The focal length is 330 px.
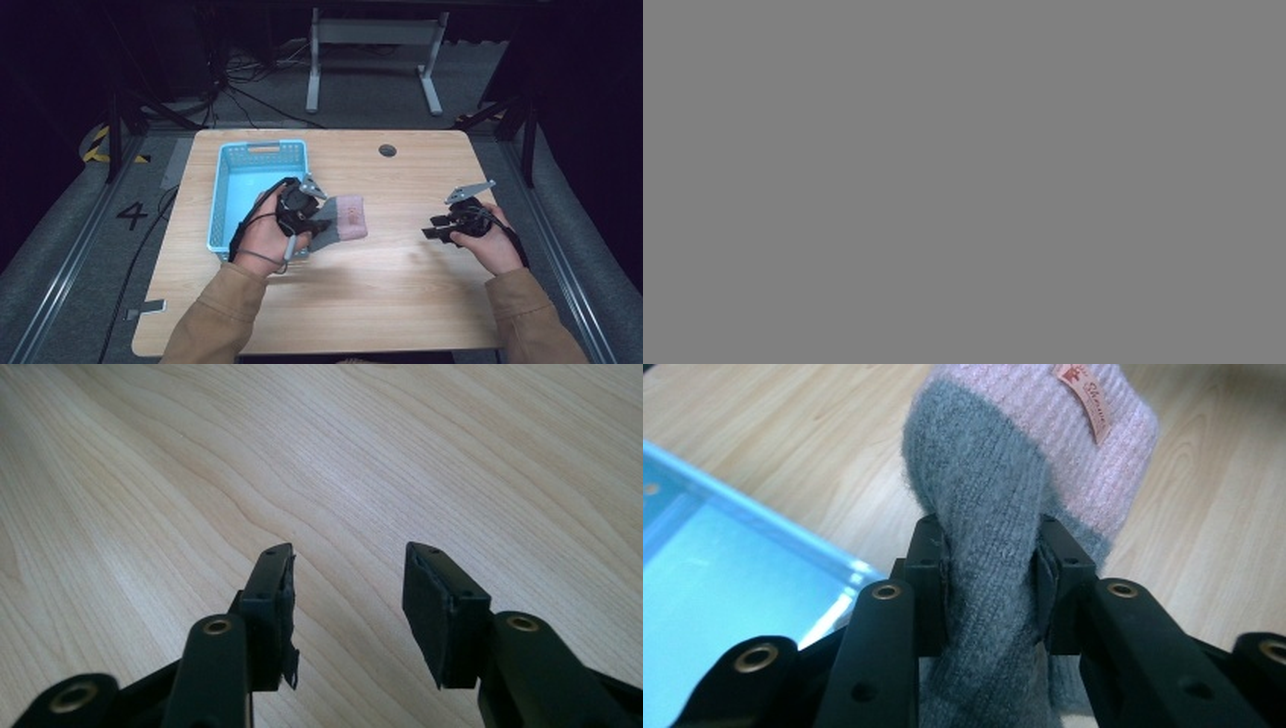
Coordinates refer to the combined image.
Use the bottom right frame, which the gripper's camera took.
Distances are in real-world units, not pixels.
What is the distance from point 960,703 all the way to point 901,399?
0.960 ft

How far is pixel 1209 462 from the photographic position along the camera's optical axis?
11.04 inches

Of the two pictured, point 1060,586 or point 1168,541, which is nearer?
point 1060,586

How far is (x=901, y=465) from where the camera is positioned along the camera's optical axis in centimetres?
28.5

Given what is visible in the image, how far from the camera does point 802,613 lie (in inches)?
9.43

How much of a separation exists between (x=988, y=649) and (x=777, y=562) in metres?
0.22

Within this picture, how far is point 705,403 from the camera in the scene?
1.036 feet

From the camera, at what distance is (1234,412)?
29.8 centimetres

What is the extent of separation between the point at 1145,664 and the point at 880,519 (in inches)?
9.39

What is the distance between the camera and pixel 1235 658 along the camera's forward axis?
0.203ft

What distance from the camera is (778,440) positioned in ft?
0.98

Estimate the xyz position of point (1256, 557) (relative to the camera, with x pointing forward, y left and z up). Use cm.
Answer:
(25.1, -22.4, -0.8)

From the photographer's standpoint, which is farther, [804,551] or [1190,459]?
[1190,459]

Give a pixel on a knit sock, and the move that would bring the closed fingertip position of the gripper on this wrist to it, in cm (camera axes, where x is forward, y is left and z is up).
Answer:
(1000, 592), offset (-2.0, -0.5, -1.7)

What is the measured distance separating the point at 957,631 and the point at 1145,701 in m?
0.05

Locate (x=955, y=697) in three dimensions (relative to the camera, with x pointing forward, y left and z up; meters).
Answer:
(0.089, 0.002, -0.041)

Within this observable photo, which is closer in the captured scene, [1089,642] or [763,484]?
[1089,642]

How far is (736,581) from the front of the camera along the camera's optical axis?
24.9cm
